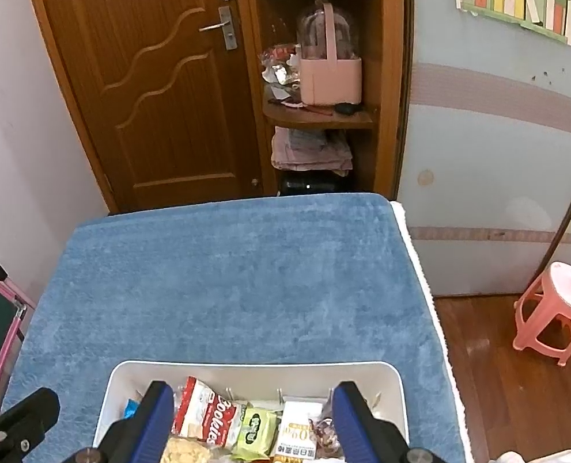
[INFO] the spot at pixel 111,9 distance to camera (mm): 1120
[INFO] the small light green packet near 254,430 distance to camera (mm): 338
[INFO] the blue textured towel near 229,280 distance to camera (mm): 543
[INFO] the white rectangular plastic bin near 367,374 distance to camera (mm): 342
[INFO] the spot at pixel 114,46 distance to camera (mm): 1232
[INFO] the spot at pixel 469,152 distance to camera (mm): 902
